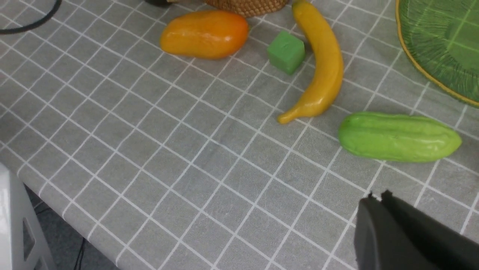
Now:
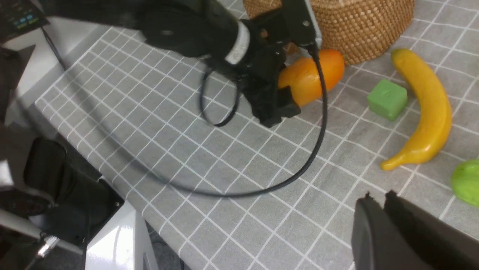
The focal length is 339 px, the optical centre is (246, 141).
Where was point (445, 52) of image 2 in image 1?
[341, 8]
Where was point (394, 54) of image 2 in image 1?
[294, 5]
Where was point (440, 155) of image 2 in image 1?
[331, 108]
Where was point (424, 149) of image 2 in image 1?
[317, 102]
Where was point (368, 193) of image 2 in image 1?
[264, 146]
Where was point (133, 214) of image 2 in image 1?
[6, 175]
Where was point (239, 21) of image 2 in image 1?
moved
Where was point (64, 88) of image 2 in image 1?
out of view
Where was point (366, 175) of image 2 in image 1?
[264, 128]
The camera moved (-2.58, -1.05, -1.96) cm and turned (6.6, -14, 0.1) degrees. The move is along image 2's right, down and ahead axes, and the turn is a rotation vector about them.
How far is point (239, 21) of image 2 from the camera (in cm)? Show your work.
In image 1: it moved, so can't triangulate
Depth ≈ 35.9 cm
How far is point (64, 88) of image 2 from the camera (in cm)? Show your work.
In image 1: out of view, so can't triangulate
Depth ≈ 78.5 cm
